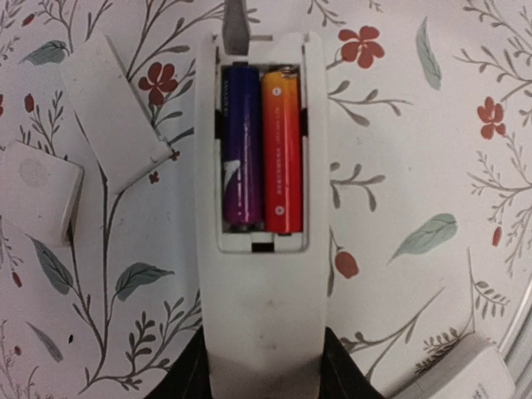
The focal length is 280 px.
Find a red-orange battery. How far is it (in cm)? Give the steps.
Location: (281, 133)
Endpoints: (280, 70), (284, 233)
Size in the image = √((284 − 280)² + (233 − 70)²) = 163 px
Real size ≈ 4.3 cm
Distance from the camera = focal length × real size / size in the image = 280 × 4.3 / 163 = 7.4 cm
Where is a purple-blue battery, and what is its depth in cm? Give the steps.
Location: (241, 79)
Endpoints: (240, 65), (243, 229)
Size in the image = √((243 − 240)² + (229 − 65)²) = 164 px
Real size ≈ 4.4 cm
Distance from the camera = focal length × real size / size in the image = 280 × 4.4 / 164 = 7.5 cm
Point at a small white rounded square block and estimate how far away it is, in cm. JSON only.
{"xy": [39, 183], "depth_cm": 9.0}
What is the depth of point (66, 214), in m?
0.09
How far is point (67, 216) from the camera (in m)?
0.09
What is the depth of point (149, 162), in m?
0.09
